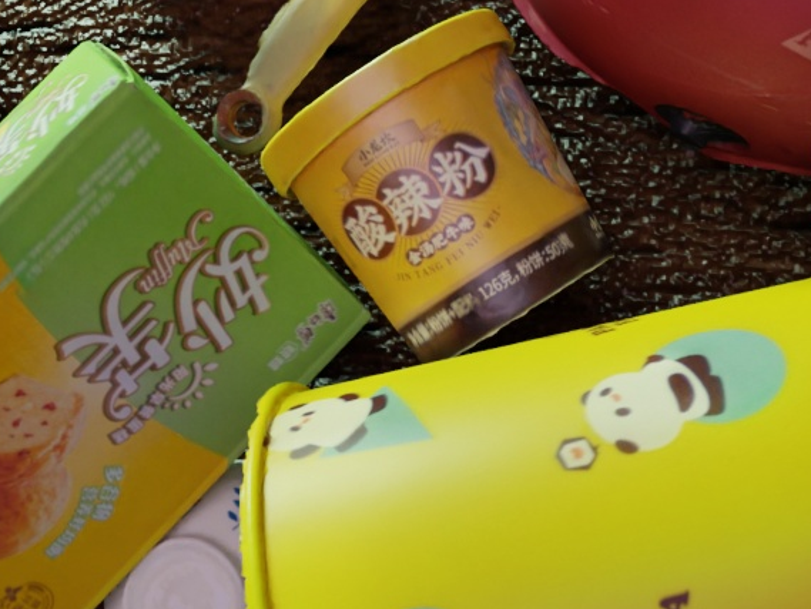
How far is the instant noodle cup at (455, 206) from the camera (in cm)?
54.8
